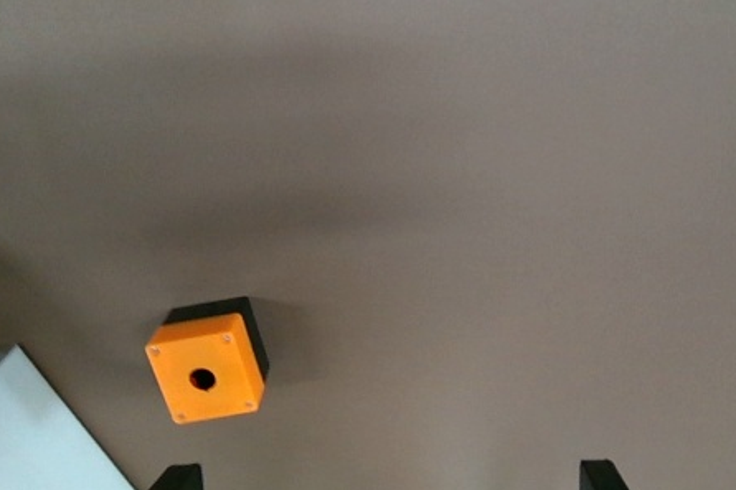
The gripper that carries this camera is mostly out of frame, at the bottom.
### Compute the lateral displacement of the orange box at x=207, y=367 from the center of the fingertips. Answer in centimeters. Roughly is fine.
17 to the left

### Give the along-axis distance from the fingertip plane to the orange box at x=207, y=367. Answer in centimeters. Roughly is fine.
34

